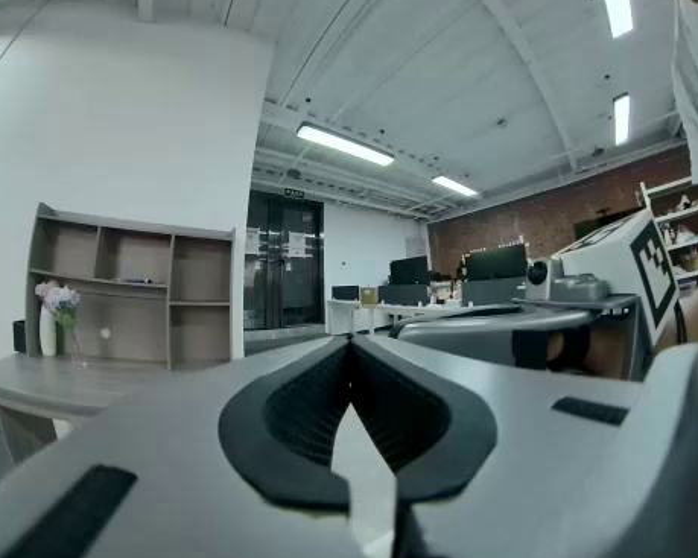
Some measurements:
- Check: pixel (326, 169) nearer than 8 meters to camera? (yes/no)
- yes
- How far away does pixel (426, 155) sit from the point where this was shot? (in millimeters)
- 3131 millimeters
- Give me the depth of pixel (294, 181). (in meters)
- 3.770 meters
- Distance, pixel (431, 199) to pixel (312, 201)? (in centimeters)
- 253.6 centimeters
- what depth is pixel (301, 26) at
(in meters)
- 1.065 meters
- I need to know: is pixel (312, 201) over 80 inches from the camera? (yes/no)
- yes
